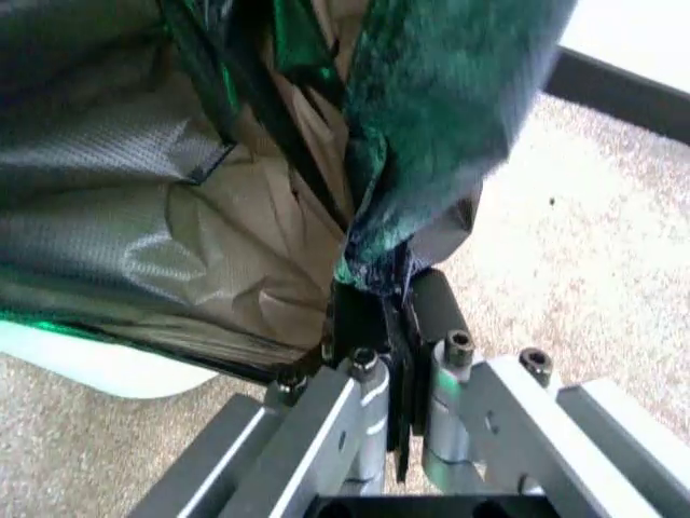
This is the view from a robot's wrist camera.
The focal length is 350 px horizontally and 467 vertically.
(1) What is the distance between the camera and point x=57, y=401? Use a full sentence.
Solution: From the viewpoint of this photo, point x=57, y=401 is 25.2 centimetres away.
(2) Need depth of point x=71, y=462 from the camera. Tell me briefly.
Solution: The scene depth at point x=71, y=462 is 24.1 centimetres.
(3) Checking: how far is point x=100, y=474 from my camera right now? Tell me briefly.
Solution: Point x=100, y=474 lies at roughly 24.1 centimetres from the camera.
